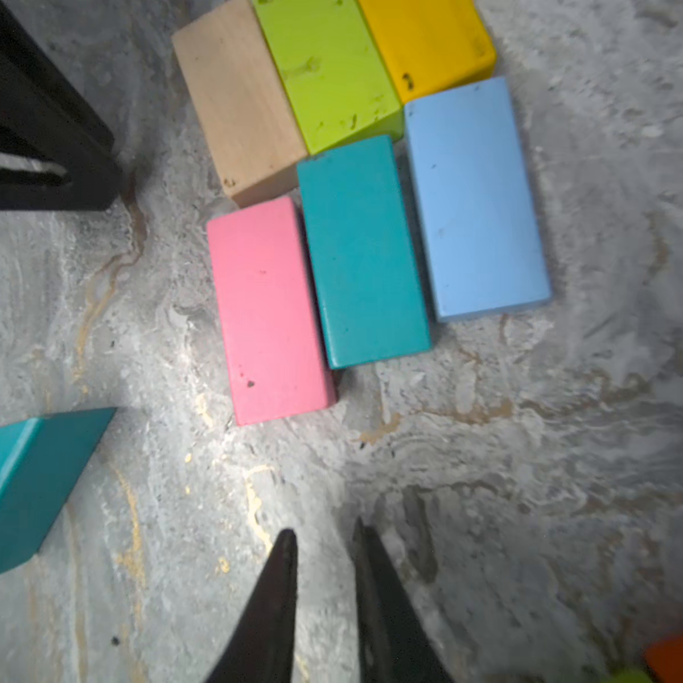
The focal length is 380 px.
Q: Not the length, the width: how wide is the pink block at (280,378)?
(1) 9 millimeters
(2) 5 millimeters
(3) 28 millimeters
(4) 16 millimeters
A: (3)
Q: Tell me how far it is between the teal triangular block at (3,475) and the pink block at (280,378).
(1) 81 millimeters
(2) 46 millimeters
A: (1)
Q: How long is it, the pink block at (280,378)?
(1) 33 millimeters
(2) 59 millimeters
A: (2)
